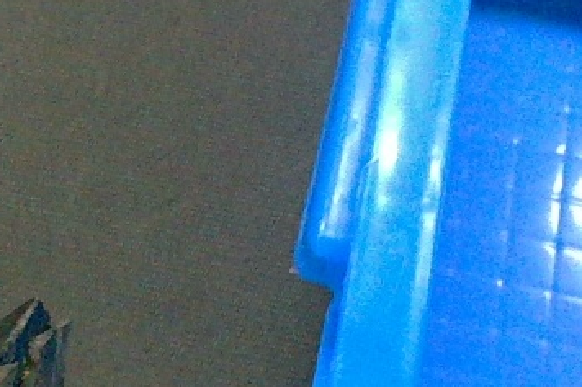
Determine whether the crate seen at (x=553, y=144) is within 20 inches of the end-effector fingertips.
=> Yes
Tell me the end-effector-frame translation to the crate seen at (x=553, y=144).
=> 4.6 inches to the right / 2.7 inches down / 7.6 inches forward
